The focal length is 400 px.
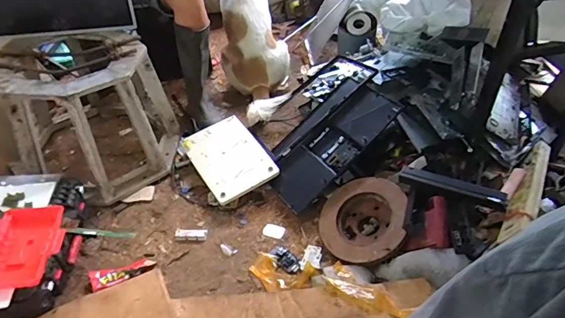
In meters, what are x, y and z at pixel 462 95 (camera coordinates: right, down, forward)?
(0.501, -0.176, 1.084)

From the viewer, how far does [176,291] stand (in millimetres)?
1005

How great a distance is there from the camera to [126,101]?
44.66 inches

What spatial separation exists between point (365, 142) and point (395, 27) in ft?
2.230

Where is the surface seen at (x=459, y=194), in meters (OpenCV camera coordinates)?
(0.442, 0.088, 0.972)

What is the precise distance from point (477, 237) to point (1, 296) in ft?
3.630

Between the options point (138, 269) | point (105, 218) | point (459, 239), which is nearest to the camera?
point (459, 239)

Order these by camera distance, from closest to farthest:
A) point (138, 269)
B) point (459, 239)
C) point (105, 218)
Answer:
point (459, 239), point (138, 269), point (105, 218)

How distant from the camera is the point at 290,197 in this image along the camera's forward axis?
1153 millimetres

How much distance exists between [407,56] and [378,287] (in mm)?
786

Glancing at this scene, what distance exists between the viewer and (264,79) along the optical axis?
4.904 ft

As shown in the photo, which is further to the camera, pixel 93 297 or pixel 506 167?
pixel 506 167

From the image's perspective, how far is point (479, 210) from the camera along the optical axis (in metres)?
0.978

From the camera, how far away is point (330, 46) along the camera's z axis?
176.2cm

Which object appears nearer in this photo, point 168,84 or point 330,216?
point 330,216

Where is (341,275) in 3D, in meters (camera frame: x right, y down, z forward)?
(0.147, 0.290, 0.977)

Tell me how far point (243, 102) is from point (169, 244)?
2.179 ft

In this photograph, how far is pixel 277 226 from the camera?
1.143 m

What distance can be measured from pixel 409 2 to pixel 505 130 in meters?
0.728

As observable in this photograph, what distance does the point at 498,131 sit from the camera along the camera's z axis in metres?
1.142

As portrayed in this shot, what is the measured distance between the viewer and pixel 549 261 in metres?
0.190

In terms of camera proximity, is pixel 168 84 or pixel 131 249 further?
pixel 168 84

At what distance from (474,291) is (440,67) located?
1.191 m
